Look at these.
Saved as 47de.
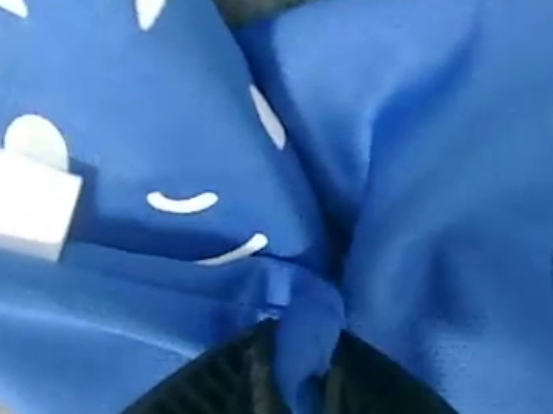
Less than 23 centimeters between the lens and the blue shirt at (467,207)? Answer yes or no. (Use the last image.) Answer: Yes.
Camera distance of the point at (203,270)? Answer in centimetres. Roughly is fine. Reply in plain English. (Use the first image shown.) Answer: Depth: 13 centimeters.
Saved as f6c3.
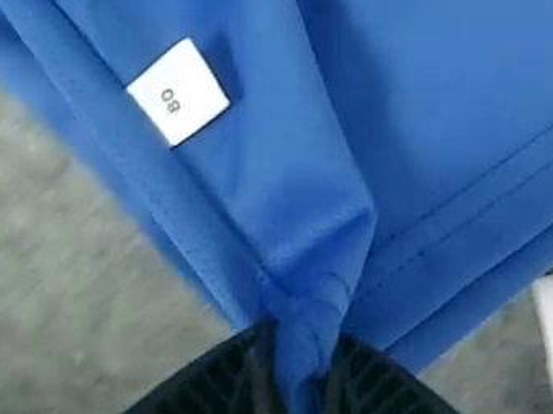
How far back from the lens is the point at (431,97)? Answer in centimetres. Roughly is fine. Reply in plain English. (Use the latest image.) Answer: I'd estimate 17 centimeters.
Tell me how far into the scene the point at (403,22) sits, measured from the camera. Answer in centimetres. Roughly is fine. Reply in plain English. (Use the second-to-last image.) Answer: Its depth is about 11 centimeters.
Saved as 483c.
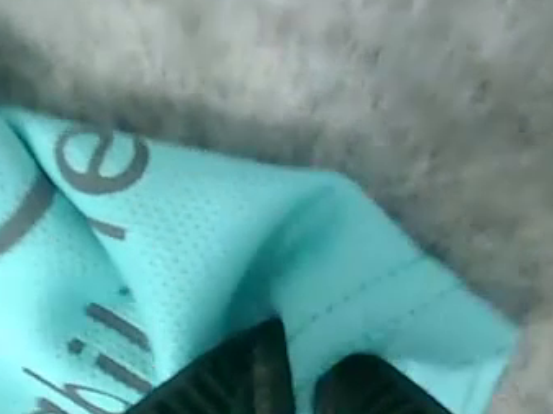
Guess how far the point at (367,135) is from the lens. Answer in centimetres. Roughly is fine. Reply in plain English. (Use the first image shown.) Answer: The camera is 12 centimeters from the point at (367,135).
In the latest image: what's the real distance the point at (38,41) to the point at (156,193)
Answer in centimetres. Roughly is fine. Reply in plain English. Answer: About 3 centimeters.
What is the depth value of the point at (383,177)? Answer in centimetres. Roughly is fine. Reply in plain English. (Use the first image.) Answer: Close to 12 centimeters.
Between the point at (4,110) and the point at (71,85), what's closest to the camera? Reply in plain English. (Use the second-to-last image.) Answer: The point at (71,85) is the nearer one.
